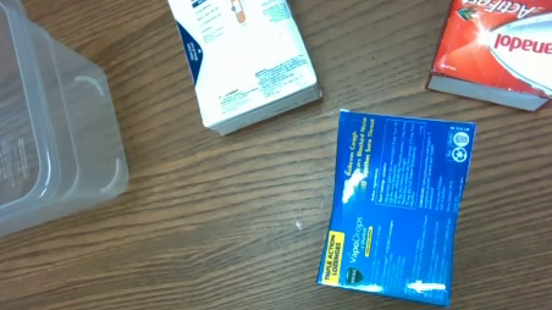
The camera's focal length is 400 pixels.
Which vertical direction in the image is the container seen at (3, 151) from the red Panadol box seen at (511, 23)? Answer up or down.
down
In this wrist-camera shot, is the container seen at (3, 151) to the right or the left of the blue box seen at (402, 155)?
left
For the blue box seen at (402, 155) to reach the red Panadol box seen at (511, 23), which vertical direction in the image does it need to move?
up
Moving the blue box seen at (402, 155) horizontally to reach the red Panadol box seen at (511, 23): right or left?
right
